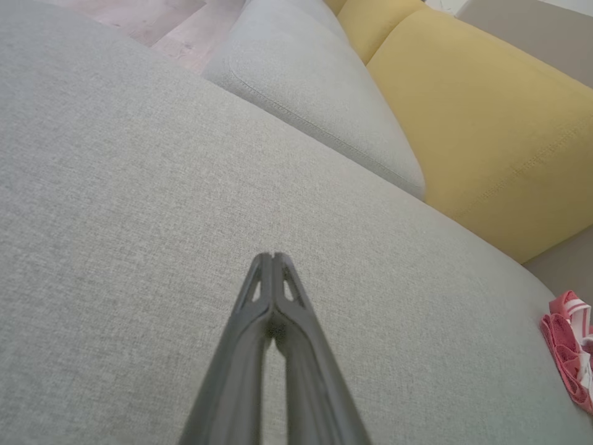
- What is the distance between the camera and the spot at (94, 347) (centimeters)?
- 13.3 cm.
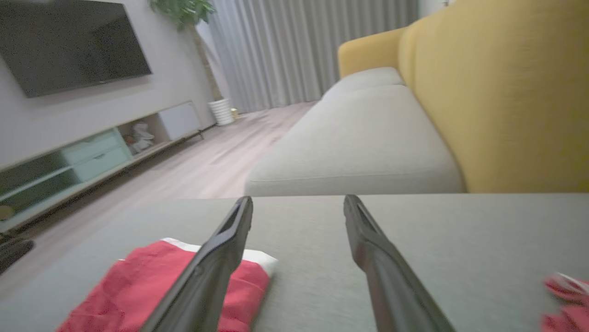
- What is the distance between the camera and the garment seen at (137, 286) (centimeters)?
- 23.1 cm.
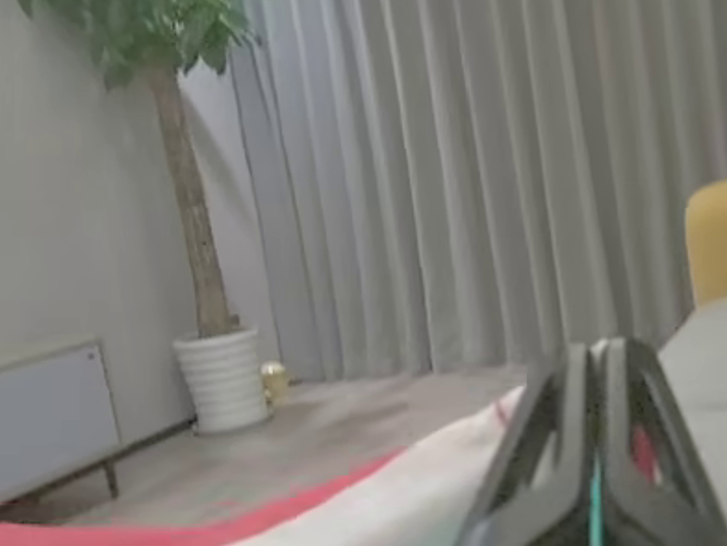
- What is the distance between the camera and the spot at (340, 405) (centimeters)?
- 377.3 cm.
